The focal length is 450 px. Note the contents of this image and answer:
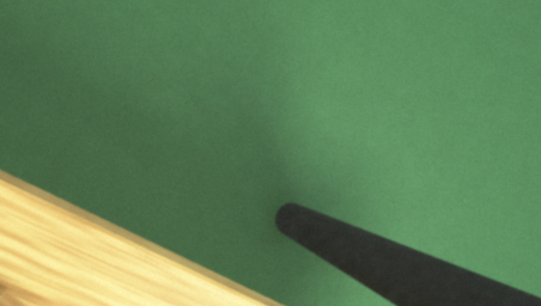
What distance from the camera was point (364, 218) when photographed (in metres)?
1.28

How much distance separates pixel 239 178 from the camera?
117.6 centimetres

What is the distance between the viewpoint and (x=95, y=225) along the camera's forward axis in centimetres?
24.7

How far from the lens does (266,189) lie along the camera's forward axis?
1.20 metres

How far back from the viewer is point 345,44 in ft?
4.10

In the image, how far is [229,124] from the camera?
1.17 m

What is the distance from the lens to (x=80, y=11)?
3.482 ft

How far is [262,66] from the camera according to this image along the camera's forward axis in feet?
3.89
